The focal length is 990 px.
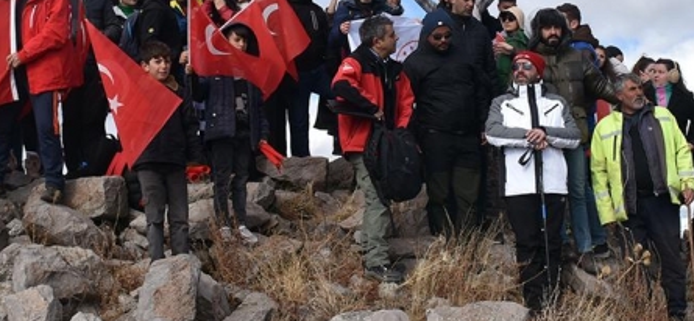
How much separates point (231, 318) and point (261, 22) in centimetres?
375

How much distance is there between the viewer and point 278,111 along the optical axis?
11100mm

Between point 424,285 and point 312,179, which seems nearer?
point 424,285

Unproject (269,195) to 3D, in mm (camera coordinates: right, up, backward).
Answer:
(-764, -341, -9720)

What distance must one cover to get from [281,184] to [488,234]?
2768 millimetres

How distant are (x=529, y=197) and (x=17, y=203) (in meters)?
4.83

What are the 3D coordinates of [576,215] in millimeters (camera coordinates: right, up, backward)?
(2038, -489, -8844)

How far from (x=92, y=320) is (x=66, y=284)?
796 millimetres

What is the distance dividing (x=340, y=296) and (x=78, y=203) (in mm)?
2882

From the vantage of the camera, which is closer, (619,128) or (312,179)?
(619,128)

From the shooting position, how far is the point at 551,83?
8649mm

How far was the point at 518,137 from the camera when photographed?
7.71 m

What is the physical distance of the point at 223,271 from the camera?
26.7 feet

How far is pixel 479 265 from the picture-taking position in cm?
842

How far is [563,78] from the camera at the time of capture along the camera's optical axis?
342 inches

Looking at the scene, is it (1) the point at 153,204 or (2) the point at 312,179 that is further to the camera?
(2) the point at 312,179

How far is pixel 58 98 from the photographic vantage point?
29.4 ft

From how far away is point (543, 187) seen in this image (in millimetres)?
7745

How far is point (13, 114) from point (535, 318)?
207 inches

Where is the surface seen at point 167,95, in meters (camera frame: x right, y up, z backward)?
(-1.41, 0.51, -7.75)

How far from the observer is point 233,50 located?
894 cm
